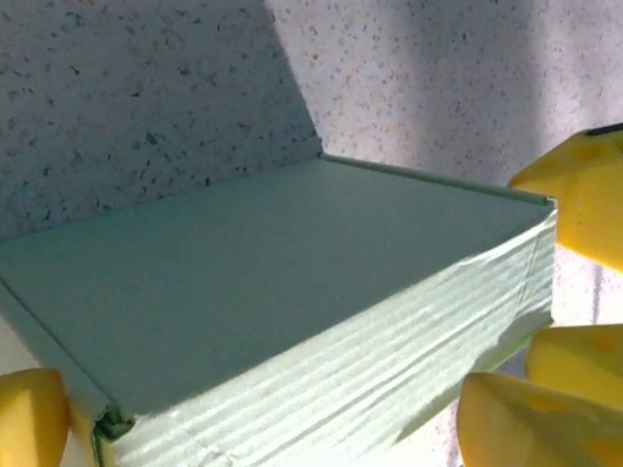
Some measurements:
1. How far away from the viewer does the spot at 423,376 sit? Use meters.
Maybe 0.146 m.
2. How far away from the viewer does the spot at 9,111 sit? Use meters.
Maybe 0.153 m.
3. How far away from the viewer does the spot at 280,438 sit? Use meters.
Maybe 0.115 m.
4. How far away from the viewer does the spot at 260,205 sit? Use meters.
Maybe 0.185 m.
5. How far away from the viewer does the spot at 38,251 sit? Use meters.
Maybe 0.153 m.
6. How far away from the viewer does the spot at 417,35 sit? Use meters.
Maybe 0.272 m.
